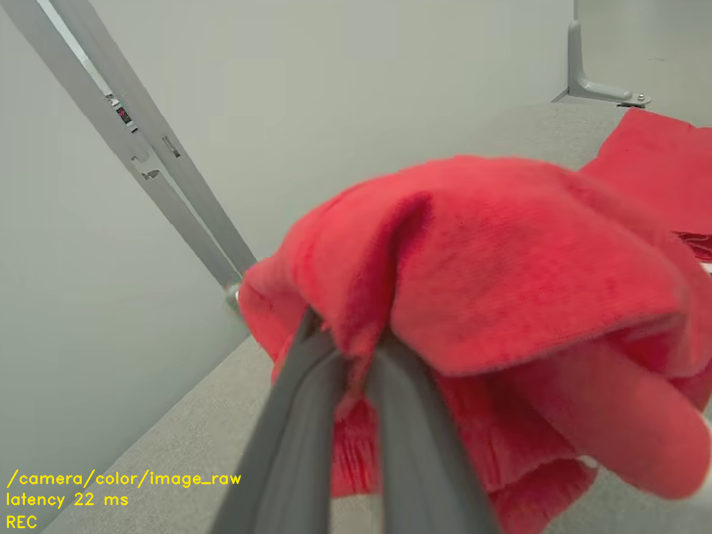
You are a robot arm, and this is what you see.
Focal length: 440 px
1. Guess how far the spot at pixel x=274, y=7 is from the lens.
58.3 centimetres
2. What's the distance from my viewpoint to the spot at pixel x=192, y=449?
38.3 centimetres
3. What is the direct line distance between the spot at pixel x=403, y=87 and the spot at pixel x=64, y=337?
68.5 centimetres
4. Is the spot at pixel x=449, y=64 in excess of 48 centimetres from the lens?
Yes
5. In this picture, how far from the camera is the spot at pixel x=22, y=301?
51.7 centimetres
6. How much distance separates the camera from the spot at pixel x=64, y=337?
56.7 centimetres
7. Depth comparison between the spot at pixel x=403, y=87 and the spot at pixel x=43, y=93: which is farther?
The spot at pixel x=403, y=87
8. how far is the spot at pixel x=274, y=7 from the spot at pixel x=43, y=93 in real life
31.7 centimetres
